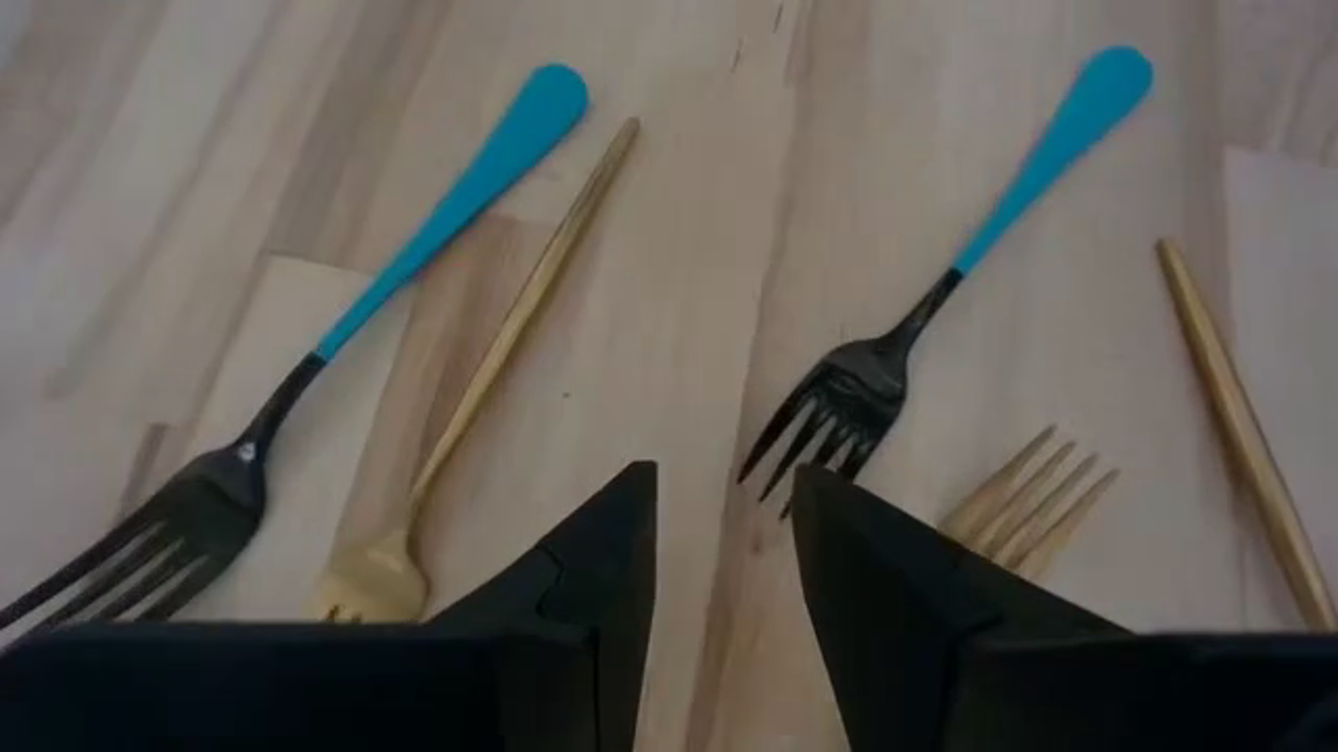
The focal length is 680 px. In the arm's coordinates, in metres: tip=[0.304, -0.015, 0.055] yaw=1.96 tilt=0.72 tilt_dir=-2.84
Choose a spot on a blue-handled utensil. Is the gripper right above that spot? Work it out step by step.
Blue-handled utensil: at (847, 393)
Spot straight below the gripper: (697, 550)
Gap right in the image ≈ 0.042 m
Gap up in the image ≈ 0.041 m
Image right, in the arm's axes = (cos(yaw), sin(yaw)) = (cos(1.96), sin(1.96)) = (-0.379, 0.925)
Image up, in the arm's axes = (-sin(yaw), cos(yaw)) = (-0.925, -0.379)
Move = gap right × image right + gap up × image up = 0.042 × (-0.379, 0.925) + 0.041 × (-0.925, -0.379) = (-0.054, 0.023) m
New position = tip + move = (0.304, -0.015) + (-0.054, 0.023) = (0.250, 0.008) m
Length of the move = √((-0.054)² + 0.023²) = 0.059 m
Lined up (within 0.02 m)? 0.059 ≥ 0.02, so no
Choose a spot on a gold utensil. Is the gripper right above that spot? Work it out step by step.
Gold utensil: at (373, 581)
Spot straight below the gripper: (697, 550)
Gap right in the image ≈ -0.078 m
Gap up in the image ≈ -0.008 m
Image right, in the arm's axes = (cos(yaw), sin(yaw)) = (cos(1.96), sin(1.96)) = (-0.379, 0.925)
Image up, in the arm's axes = (-sin(yaw), cos(yaw)) = (-0.925, -0.379)
Move = gap right × image right + gap up × image up = -0.078 × (-0.379, 0.925) + (-0.008) × (-0.925, -0.379) = (0.037, -0.069) m
New position = tip + move = (0.304, -0.015) + (0.037, -0.069) = (0.341, -0.084) m
Length of the move = √(0.037² + (-0.069)²) = 0.078 m
Lined up (within 0.02 m)? 0.078 ≥ 0.02, so no
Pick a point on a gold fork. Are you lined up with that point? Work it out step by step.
Gold fork: at (1010, 525)
Spot straight below the gripper: (697, 550)
Gap right in the image ≈ 0.084 m
Gap up in the image ≈ 0.007 m
Image right, in the arm's axes = (cos(yaw), sin(yaw)) = (cos(1.96), sin(1.96)) = (-0.379, 0.925)
Image up, in the arm's axes = (-sin(yaw), cos(yaw)) = (-0.925, -0.379)
Move = gap right × image right + gap up × image up = 0.084 × (-0.379, 0.925) + 0.007 × (-0.925, -0.379) = (-0.038, 0.075) m
New position = tip + move = (0.304, -0.015) + (-0.038, 0.075) = (0.266, 0.060) m
Length of the move = √((-0.038)² + 0.075²) = 0.084 m
Lined up (within 0.02 m)? 0.084 ≥ 0.02, so no
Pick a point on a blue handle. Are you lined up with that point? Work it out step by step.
Blue handle: at (1113, 84)
Spot straight below the gripper: (697, 550)
Gap right in the image ≈ 0.140 m
Gap up in the image ≈ 0.149 m
Image right, in the arm's axes = (cos(yaw), sin(yaw)) = (cos(1.96), sin(1.96)) = (-0.379, 0.925)
Image up, in the arm's axes = (-sin(yaw), cos(yaw)) = (-0.925, -0.379)
Move = gap right × image right + gap up × image up = 0.140 × (-0.379, 0.925) + 0.149 × (-0.925, -0.379) = (-0.191, 0.073) m
New position = tip + move = (0.304, -0.015) + (-0.191, 0.073) = (0.113, 0.058) m
Length of the move = √((-0.191)² + 0.073²) = 0.204 m
Lined up (within 0.02 m)? 0.204 ≥ 0.02, so no
